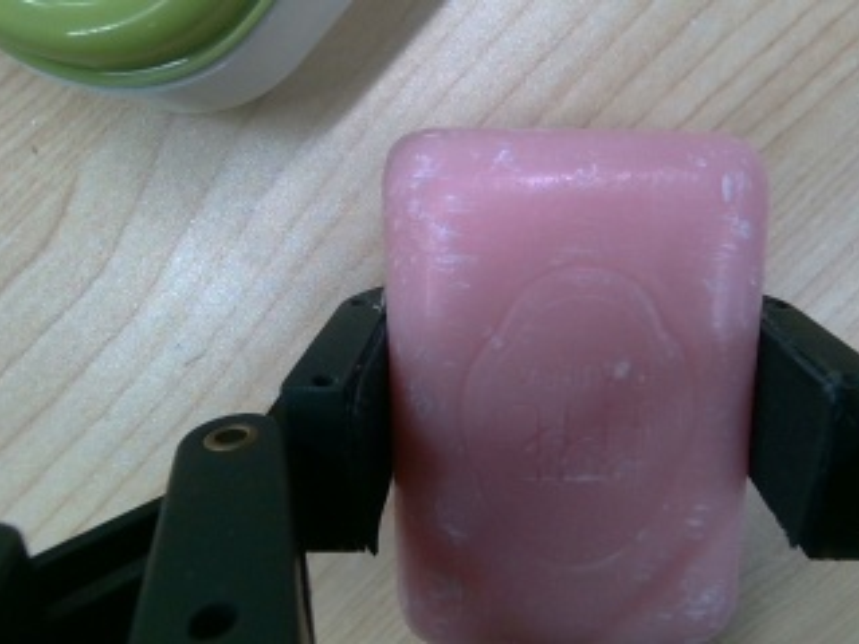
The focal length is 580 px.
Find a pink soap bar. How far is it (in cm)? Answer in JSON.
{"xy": [575, 237], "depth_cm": 6.5}
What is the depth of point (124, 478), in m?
0.110
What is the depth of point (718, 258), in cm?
6.6
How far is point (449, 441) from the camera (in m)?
0.071
